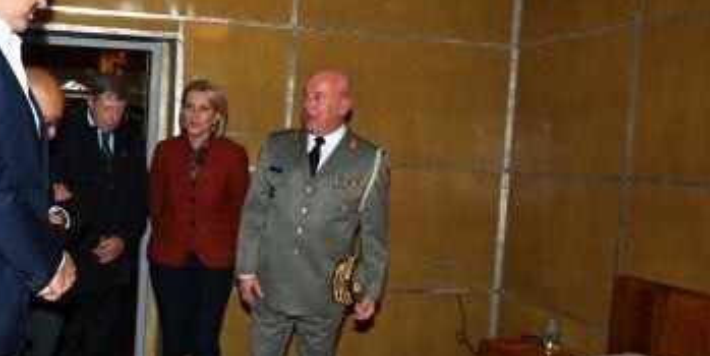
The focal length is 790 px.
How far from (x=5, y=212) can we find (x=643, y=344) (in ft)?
9.47

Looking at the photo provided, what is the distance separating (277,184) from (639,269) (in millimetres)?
1794

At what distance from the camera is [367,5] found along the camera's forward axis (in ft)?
16.4

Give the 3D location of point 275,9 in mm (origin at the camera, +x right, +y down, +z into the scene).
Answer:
(-481, -1012, 4843)

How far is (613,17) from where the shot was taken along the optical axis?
4264mm

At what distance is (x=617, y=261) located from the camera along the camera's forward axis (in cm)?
407

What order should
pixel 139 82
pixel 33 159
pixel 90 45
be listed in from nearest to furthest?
1. pixel 33 159
2. pixel 90 45
3. pixel 139 82

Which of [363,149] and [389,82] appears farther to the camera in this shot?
[389,82]

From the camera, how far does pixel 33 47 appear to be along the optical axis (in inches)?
238

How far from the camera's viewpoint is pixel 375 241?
3731mm

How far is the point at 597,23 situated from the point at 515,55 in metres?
0.90

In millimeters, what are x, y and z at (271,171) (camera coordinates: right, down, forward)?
(-399, -28, 3780)

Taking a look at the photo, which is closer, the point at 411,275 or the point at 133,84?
the point at 411,275

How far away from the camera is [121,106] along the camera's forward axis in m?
3.92

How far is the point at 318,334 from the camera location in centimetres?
370

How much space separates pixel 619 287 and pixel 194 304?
2101mm

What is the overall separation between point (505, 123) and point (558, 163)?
67 centimetres

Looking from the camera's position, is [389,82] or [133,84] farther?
[133,84]

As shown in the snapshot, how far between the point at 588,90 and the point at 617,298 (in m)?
1.21

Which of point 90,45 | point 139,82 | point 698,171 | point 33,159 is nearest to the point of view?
point 33,159

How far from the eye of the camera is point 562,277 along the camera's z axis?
14.9 ft

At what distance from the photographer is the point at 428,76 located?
512 cm

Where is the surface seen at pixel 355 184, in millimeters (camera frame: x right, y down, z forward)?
(-2, 30, 3734)
